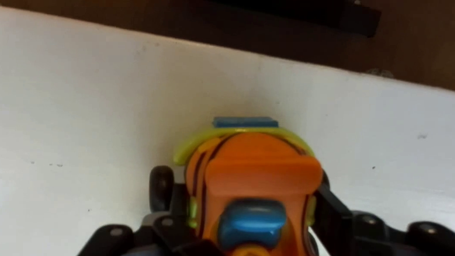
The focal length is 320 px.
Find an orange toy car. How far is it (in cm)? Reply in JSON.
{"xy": [243, 199], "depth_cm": 13.6}
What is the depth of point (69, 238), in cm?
20.0
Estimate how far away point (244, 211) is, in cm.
13.3
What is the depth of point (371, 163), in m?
0.203
